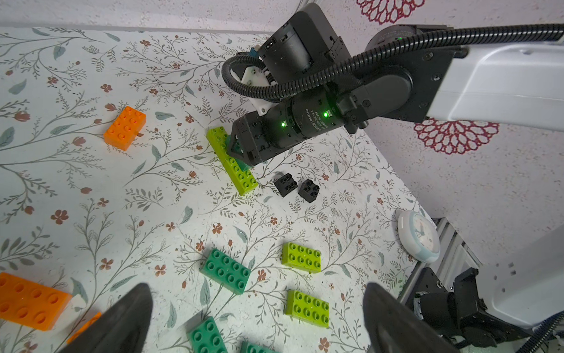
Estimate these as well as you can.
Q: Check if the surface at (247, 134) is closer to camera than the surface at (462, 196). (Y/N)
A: Y
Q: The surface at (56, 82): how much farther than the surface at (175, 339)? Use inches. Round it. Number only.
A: 2
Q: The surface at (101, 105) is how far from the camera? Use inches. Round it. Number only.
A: 13
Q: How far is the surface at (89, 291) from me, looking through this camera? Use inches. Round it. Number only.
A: 9
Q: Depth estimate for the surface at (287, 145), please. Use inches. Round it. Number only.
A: 11
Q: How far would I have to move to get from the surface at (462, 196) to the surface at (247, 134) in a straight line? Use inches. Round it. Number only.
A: 25
